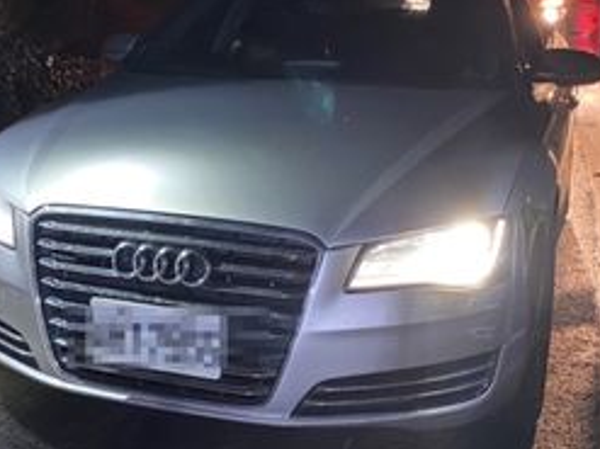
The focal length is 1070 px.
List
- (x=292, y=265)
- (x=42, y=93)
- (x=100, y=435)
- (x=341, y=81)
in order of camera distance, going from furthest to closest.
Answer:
(x=42, y=93) > (x=341, y=81) > (x=100, y=435) > (x=292, y=265)

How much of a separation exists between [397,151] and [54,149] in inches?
46.7

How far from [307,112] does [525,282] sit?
0.99 metres

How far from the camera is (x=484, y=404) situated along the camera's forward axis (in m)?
3.48

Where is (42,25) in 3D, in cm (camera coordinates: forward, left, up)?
(1080, 267, 207)

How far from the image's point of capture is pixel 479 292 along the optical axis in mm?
3388

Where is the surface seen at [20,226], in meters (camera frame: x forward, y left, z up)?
(3.41, 0.91, -0.01)

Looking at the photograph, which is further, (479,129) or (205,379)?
(479,129)

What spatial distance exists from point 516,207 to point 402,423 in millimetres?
807

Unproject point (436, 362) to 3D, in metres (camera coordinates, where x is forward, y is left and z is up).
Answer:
(3.36, -0.40, -0.42)

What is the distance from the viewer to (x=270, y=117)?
397cm

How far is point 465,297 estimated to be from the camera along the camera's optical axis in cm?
336

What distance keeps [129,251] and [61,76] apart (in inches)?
266

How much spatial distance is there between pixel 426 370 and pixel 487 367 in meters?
0.22

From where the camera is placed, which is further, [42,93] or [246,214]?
[42,93]

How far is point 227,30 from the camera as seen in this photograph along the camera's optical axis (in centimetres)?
506

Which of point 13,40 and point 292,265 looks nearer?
point 292,265

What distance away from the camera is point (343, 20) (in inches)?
196

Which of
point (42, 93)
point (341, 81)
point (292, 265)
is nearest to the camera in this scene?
point (292, 265)

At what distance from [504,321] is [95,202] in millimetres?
1328

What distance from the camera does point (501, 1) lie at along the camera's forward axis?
490 centimetres

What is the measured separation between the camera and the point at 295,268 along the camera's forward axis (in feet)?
10.5

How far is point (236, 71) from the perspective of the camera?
4678 millimetres
